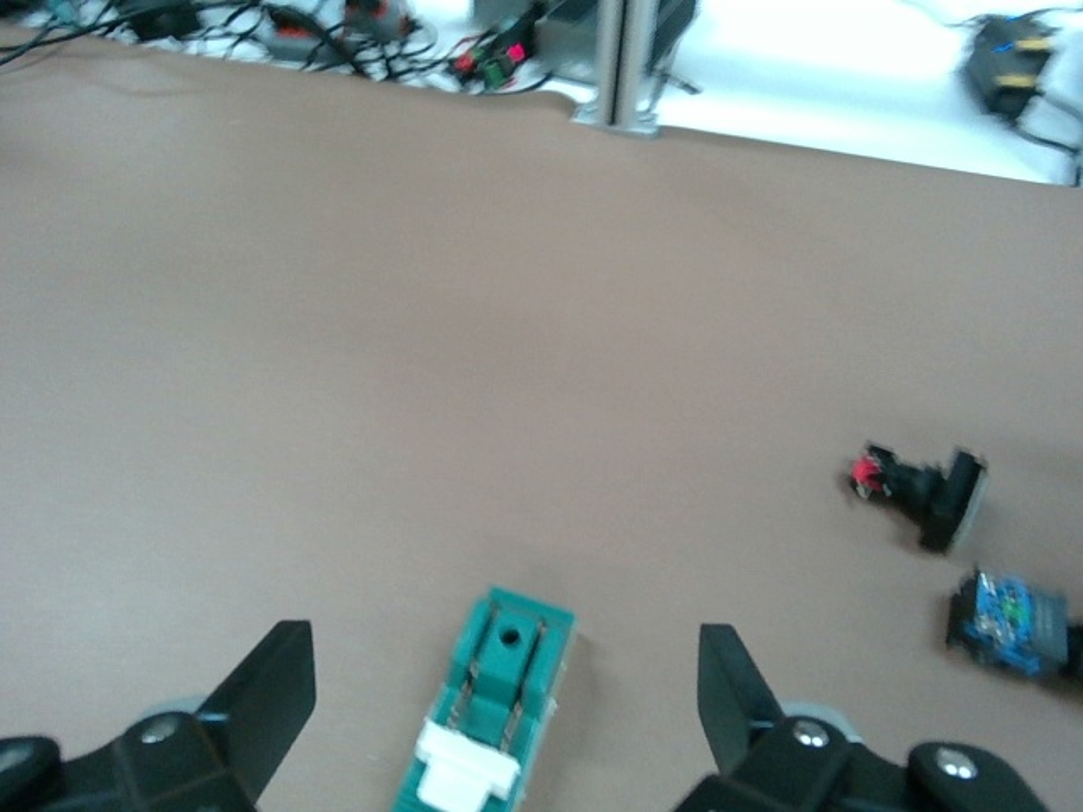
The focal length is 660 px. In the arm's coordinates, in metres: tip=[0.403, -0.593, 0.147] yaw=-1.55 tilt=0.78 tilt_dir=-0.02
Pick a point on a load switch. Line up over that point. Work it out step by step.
Load switch: pixel (491, 704)
Where the gripper would land: (513, 759)
Error right in the image ≈ -0.010 m
Error up in the image ≈ 0.022 m
Image right, in the arm's axes = (cos(yaw), sin(yaw)) = (cos(-1.55), sin(-1.55)) = (0.021, -1.000)
Image up, in the arm's axes = (-sin(yaw), cos(yaw)) = (1.000, 0.021)
Move = error right × image right + error up × image up = -0.010 × (0.021, -1.000) + 0.022 × (1.000, 0.021) = (0.022, 0.010) m
Target = tip + move = (0.403, -0.593) + (0.022, 0.010) = (0.425, -0.583) m
Length of the move = √(0.022² + 0.010²) = 0.024 m
Lined up before moving (within 0.02 m)? 0.024 ≥ 0.02, so no
